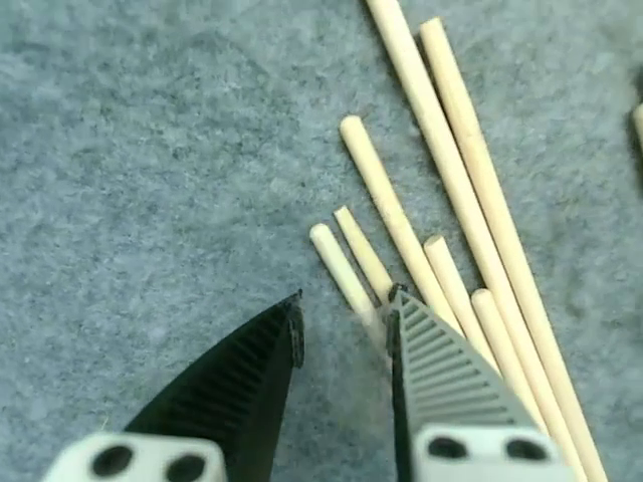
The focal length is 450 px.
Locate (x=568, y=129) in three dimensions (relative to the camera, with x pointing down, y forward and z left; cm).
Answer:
(-2.7, 10.9, -5.9)

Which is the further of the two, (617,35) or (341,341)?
(341,341)

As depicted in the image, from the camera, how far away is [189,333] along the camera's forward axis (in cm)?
13.2

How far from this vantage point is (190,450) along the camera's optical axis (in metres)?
0.075

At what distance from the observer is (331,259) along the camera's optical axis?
0.387 ft

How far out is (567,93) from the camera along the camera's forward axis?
106mm

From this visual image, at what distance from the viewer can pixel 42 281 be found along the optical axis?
0.127 metres

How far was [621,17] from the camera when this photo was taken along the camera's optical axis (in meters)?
0.100

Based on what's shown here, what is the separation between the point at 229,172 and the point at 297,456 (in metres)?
0.095

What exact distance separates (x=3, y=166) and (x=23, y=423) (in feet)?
0.281

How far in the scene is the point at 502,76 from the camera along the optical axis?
10.5cm

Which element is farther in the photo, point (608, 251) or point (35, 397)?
point (35, 397)

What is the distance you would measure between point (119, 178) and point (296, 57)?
5.4 cm

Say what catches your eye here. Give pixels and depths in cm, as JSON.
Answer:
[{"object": "chopstick", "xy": [340, 262], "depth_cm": 11.8}]

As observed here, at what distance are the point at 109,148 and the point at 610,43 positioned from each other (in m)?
0.120

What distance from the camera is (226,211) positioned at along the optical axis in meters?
0.118

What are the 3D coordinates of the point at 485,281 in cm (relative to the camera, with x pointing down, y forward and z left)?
(1.1, 12.1, -4.3)
